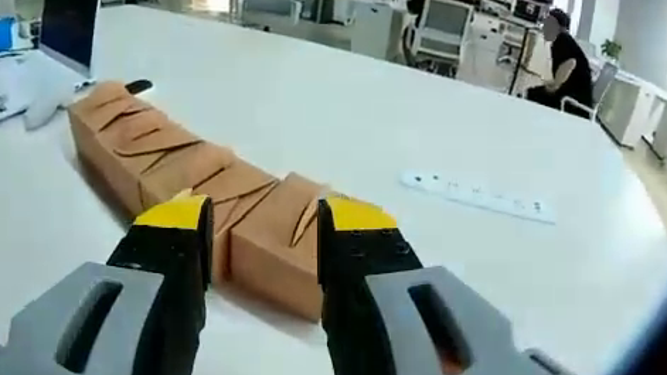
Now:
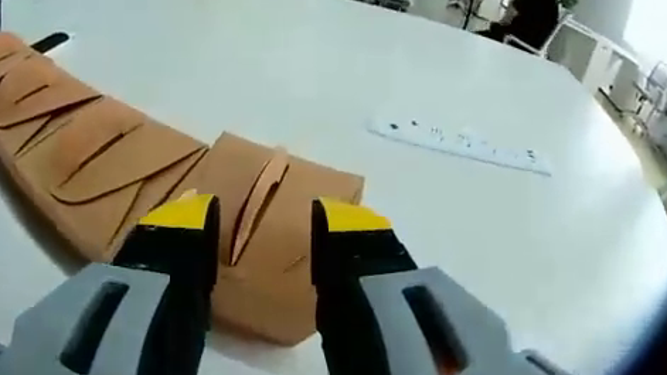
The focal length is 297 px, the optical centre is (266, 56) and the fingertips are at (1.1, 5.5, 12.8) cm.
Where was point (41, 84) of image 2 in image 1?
[154, 127]
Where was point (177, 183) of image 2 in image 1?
[255, 205]
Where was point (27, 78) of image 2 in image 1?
[143, 122]
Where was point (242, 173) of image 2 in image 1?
[300, 200]
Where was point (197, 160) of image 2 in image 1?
[270, 190]
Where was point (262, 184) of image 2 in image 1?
[311, 207]
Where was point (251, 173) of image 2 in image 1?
[305, 200]
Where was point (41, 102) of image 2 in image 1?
[157, 141]
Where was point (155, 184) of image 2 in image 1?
[243, 201]
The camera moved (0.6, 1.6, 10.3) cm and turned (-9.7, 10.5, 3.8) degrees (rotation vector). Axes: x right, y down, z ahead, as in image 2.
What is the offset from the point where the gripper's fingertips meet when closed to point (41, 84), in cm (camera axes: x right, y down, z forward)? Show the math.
Match in image 1: (154, 127)
Lens distortion: too large to triangulate
Estimated depth ≈ 19.4 cm
Right of the camera ≈ -18.6 cm
Down from the camera ≈ 2.3 cm
Offset = (right, down, depth) − fingertips = (-18.6, 2.3, 19.4) − (1.1, 5.5, 12.8) = (-19.7, -3.2, 6.6) cm
Would the fingertips close on that exact spot? no
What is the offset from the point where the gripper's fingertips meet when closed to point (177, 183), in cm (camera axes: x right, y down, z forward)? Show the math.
Match in image 1: (255, 205)
Lens distortion: too large to triangulate
Estimated depth ≈ 14.8 cm
Right of the camera ≈ -4.9 cm
Down from the camera ≈ 7.0 cm
Offset = (right, down, depth) − fingertips = (-4.9, 7.0, 14.8) − (1.1, 5.5, 12.8) = (-6.0, 1.5, 2.0) cm
Would the fingertips close on that exact spot? no
